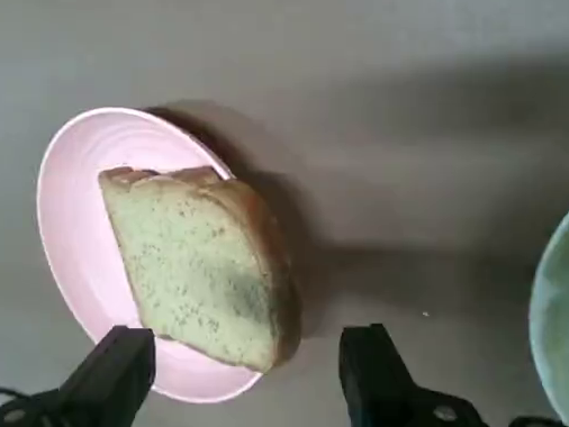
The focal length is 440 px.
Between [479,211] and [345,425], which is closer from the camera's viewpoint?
[479,211]

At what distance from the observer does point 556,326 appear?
177 millimetres

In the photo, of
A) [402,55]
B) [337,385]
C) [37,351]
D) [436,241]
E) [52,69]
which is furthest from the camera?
[37,351]

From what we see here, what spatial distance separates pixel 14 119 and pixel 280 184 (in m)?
0.238

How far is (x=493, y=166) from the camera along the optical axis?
18.4cm

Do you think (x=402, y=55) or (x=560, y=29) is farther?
(x=402, y=55)

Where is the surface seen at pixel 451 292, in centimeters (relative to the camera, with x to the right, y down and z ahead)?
(8.0, 3.8, 21.1)

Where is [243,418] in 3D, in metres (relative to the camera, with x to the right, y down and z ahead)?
(-0.030, 0.149, 0.319)

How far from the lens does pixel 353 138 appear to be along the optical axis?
0.685 ft

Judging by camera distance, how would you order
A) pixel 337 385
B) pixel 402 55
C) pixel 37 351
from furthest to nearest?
1. pixel 37 351
2. pixel 337 385
3. pixel 402 55

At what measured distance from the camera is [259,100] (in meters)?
0.226

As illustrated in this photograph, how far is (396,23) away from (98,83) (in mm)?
193

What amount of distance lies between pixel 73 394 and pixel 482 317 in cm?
17.9

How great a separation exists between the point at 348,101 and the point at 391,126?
0.024 metres

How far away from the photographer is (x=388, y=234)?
217mm

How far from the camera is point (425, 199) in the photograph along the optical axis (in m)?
0.202

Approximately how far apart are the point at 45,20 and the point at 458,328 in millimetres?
314

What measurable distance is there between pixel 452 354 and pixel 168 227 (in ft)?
0.529

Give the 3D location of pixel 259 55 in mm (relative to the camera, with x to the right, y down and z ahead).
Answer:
(-13, -80, 217)

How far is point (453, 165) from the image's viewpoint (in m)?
0.191

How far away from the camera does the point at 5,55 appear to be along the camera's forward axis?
12.30 inches

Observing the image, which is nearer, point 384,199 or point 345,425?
point 384,199

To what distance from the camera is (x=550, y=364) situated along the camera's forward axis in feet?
0.592
